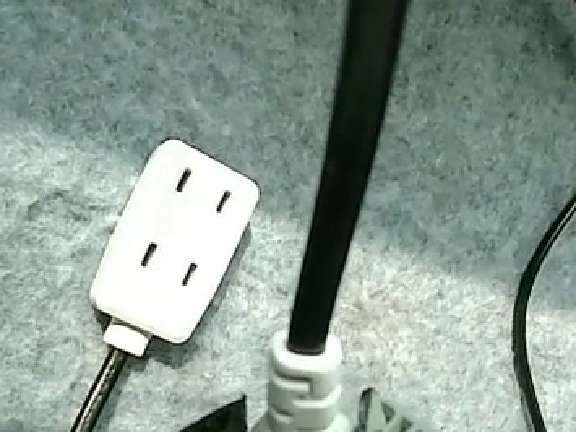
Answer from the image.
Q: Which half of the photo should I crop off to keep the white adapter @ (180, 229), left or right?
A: right
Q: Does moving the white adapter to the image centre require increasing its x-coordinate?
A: yes
